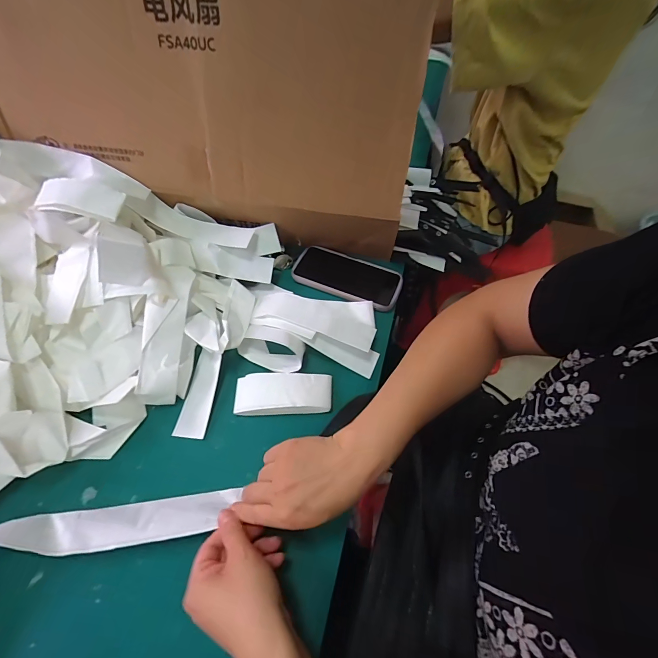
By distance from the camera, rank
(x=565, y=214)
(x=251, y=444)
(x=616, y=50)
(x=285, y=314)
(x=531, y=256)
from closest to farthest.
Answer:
(x=251, y=444) → (x=285, y=314) → (x=616, y=50) → (x=531, y=256) → (x=565, y=214)

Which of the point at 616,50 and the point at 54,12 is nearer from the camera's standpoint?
the point at 54,12

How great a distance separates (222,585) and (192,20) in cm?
58.6

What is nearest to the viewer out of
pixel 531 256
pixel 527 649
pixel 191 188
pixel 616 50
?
pixel 527 649

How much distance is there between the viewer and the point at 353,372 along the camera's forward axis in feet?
1.45

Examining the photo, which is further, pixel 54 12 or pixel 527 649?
pixel 54 12

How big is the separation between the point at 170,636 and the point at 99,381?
0.891 ft

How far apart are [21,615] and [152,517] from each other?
126 millimetres

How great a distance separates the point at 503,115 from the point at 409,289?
1.502ft

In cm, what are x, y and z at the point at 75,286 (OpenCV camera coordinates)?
(-31.8, -5.3, 41.8)

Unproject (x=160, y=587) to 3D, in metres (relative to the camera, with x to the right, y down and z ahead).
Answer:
(-0.162, 0.248, 0.320)

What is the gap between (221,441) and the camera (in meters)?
0.39

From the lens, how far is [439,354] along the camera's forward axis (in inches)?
13.03

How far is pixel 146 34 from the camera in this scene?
40.4 cm

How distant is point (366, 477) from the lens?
0.980 feet

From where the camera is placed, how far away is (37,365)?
38.9 centimetres

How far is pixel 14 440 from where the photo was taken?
1.167ft

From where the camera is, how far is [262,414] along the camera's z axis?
411mm

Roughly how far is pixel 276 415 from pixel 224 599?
185mm

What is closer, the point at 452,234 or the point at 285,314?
the point at 285,314

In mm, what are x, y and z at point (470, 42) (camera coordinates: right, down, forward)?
(215, -436, 506)

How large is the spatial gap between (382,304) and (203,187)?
319 millimetres

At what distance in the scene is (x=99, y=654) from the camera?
29.2cm
